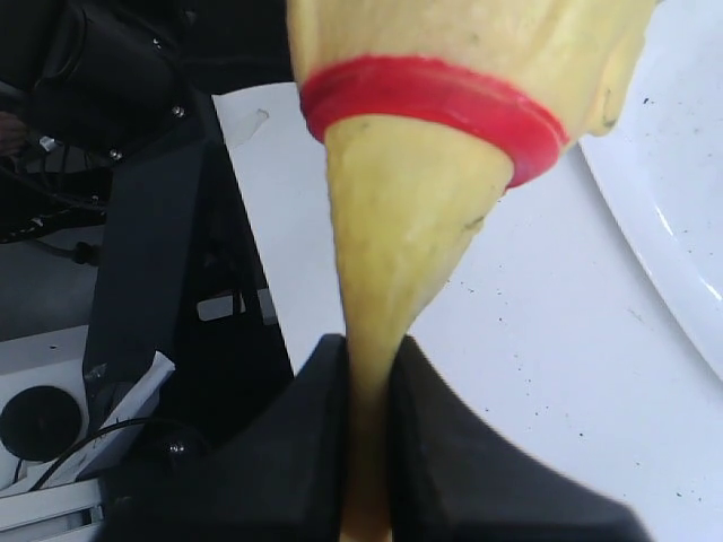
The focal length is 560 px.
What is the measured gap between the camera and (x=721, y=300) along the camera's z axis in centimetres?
28.3

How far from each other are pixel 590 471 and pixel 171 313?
317 millimetres

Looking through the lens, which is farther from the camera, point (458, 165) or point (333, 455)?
point (458, 165)

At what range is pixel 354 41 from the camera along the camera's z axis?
10.0 centimetres

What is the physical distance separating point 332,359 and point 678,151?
0.908 feet

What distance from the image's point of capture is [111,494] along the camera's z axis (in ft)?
1.079

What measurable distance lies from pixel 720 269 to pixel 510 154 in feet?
0.791

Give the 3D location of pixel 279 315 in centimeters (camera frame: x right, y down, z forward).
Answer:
(-5.7, 4.8, 39.1)

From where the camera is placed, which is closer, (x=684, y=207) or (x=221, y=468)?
(x=221, y=468)

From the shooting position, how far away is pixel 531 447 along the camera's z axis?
312mm

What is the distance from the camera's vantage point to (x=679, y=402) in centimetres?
28.6

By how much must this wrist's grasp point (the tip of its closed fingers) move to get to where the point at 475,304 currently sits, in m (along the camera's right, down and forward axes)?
(0.068, 0.001, 0.217)

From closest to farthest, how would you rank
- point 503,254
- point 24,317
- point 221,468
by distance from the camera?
point 221,468, point 503,254, point 24,317

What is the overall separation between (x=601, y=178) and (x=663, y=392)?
117 millimetres

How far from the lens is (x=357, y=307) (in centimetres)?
10.6

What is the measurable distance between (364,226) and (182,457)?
1.001 ft

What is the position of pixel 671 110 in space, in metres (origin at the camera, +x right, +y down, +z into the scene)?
(0.170, -0.075, 0.307)

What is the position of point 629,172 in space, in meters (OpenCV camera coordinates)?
(0.148, -0.042, 0.309)

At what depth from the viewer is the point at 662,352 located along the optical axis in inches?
11.50

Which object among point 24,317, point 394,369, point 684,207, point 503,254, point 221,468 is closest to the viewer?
point 221,468

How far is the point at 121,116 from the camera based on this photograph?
1.395 feet

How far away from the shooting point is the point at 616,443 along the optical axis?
29.5 cm

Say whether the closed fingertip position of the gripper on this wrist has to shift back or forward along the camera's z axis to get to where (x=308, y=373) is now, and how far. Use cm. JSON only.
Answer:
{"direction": "back", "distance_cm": 2.2}

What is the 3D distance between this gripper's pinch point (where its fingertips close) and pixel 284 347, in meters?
0.335

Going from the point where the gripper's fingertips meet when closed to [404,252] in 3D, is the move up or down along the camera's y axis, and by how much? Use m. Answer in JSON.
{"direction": "up", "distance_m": 0.033}

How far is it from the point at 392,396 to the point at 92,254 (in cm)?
135.8

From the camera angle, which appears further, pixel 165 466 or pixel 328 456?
pixel 165 466
